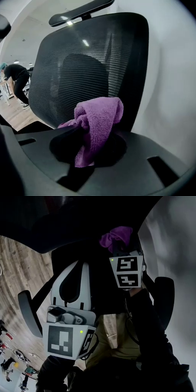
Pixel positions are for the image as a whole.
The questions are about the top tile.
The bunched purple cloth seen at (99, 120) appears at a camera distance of 0.070 metres.
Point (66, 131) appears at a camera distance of 0.059 metres.
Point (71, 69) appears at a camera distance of 0.130 metres.
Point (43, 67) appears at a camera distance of 0.149 metres.
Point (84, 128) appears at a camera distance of 0.079 metres.
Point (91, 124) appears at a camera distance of 0.067 metres.
